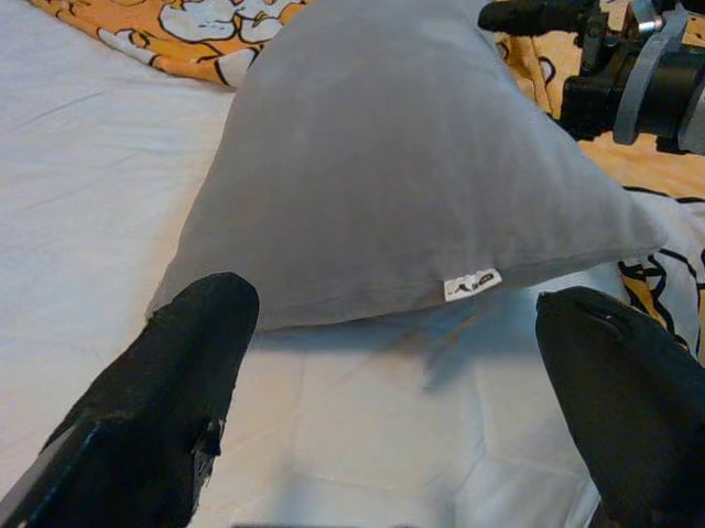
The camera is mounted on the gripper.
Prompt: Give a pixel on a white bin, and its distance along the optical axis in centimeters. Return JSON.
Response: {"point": null, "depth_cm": null}

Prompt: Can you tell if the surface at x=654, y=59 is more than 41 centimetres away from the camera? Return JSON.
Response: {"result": false}

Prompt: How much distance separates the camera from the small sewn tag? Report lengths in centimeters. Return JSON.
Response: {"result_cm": 23.2}

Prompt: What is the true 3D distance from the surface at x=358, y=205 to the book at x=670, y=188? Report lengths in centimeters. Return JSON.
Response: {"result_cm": null}

